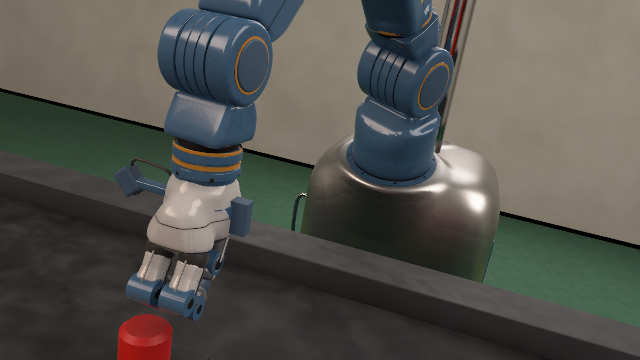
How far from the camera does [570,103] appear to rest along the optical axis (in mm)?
3562

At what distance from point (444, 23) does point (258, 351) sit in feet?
2.15

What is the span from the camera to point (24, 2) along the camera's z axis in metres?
4.56

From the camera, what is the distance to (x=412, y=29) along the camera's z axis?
72.5 centimetres

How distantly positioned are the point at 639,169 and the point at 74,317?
3.79 meters

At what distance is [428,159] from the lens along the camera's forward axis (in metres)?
0.89

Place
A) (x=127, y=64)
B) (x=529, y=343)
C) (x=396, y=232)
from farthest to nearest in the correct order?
(x=127, y=64) → (x=396, y=232) → (x=529, y=343)

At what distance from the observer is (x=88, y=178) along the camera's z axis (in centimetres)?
88.6

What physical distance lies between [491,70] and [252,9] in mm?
3496

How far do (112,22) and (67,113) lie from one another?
2.729 feet

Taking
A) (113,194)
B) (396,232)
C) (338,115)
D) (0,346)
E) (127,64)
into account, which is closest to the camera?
(0,346)

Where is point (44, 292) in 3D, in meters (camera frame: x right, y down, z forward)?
(-0.325, 0.133, 0.639)

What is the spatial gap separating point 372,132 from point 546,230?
10.377ft

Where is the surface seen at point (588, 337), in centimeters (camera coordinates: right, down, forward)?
(33.0, 19.3, 66.5)

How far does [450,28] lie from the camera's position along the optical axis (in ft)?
3.12

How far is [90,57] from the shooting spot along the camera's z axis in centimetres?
451.7

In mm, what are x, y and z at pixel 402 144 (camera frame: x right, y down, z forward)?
(129, -55, 844)

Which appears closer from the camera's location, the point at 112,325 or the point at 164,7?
the point at 112,325

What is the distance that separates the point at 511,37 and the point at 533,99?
0.44 metres

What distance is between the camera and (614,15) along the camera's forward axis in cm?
335.9

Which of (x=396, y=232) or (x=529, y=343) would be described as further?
(x=396, y=232)

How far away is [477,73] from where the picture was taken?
12.068ft

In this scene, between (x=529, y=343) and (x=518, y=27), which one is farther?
(x=518, y=27)
